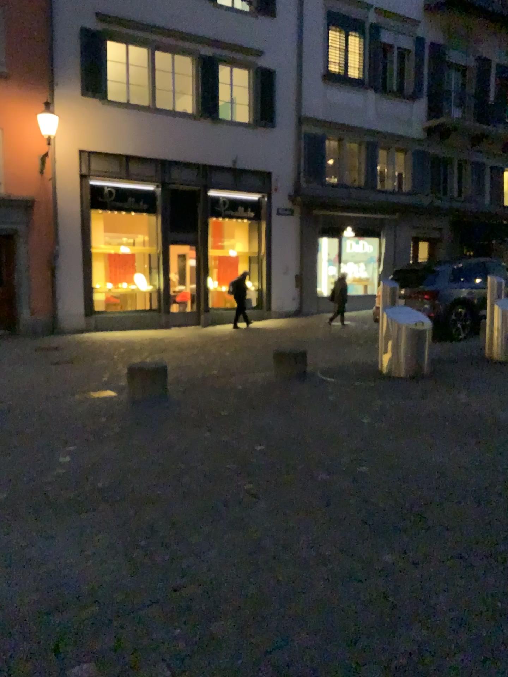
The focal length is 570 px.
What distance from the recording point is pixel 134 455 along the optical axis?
4539mm

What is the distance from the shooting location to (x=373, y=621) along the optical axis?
7.18ft

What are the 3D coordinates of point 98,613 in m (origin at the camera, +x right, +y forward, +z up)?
(-0.63, 2.29, -1.14)

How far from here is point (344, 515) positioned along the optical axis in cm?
321

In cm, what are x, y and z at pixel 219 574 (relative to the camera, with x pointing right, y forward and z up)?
(-15, 258, -111)

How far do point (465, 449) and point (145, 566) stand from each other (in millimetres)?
2690

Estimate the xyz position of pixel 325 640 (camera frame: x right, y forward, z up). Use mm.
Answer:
(266, 2080, -1134)

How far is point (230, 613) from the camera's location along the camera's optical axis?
227cm

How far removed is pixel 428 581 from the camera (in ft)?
8.10

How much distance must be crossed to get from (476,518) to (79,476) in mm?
2627

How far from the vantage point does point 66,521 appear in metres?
3.23

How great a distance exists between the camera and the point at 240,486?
376 cm

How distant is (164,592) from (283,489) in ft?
4.52

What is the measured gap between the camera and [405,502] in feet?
11.1

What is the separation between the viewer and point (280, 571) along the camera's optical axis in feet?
8.50
